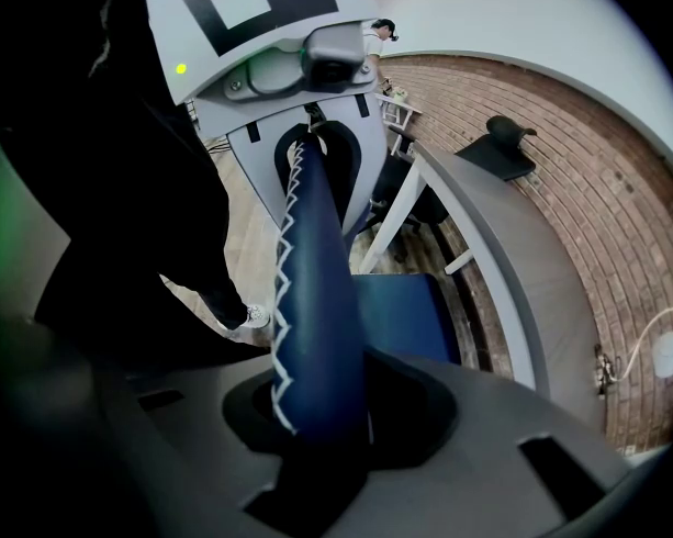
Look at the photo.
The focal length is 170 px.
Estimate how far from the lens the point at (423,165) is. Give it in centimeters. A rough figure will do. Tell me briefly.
Looking through the camera, the point at (423,165) is about 37 centimeters away.

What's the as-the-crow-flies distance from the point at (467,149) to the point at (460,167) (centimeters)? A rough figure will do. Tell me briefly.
The 3D distance between the point at (467,149) and the point at (460,167) comes to 74 centimeters.

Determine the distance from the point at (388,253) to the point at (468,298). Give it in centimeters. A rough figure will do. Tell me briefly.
Between the point at (388,253) and the point at (468,298), the distance is 64 centimeters.

